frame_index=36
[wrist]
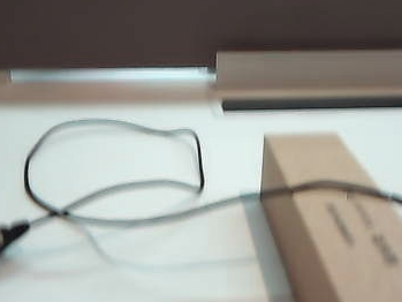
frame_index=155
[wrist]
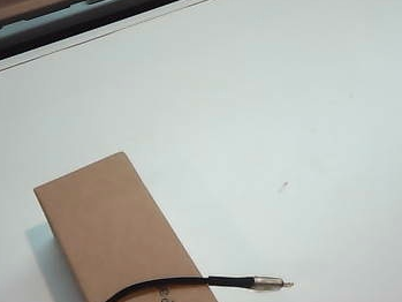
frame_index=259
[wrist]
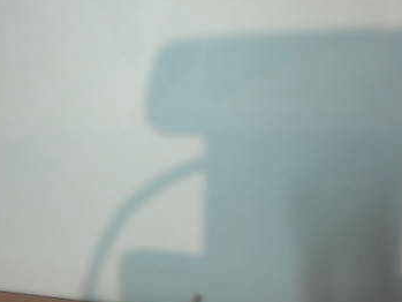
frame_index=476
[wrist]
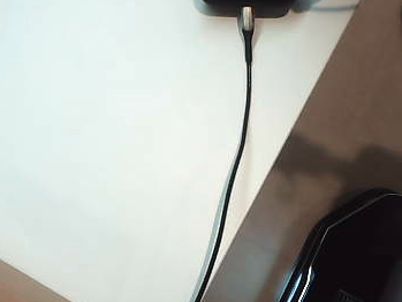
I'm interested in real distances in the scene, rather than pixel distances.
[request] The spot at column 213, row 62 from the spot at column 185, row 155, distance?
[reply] 0.080 m.
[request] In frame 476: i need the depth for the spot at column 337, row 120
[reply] 1.198 m.
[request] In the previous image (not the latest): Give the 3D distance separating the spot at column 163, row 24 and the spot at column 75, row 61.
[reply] 0.032 m.
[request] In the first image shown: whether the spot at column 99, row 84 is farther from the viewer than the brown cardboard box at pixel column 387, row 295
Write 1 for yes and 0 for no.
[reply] 1
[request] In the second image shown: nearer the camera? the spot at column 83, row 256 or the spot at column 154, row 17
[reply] The spot at column 83, row 256.
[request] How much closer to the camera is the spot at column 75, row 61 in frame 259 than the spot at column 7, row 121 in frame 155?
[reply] 0.314 m.
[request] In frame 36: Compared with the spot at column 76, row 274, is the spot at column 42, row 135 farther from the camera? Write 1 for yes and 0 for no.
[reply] 1
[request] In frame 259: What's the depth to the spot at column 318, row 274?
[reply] 0.151 m.
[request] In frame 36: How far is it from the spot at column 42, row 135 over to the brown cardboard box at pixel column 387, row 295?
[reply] 0.451 m.
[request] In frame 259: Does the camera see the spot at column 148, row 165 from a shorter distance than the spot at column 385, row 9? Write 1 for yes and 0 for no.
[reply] 0
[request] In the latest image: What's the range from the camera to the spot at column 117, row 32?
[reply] 0.429 m.
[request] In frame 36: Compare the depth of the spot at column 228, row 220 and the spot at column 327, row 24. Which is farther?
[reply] The spot at column 327, row 24.
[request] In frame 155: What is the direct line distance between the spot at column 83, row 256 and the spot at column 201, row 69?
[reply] 0.259 m.
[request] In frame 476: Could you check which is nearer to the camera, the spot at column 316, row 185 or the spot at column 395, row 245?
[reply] The spot at column 395, row 245.
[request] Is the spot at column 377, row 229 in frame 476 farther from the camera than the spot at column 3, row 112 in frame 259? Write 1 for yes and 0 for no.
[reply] 1
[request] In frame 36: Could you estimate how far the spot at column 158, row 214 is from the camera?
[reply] 0.464 m.
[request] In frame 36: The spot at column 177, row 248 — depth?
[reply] 0.420 m.
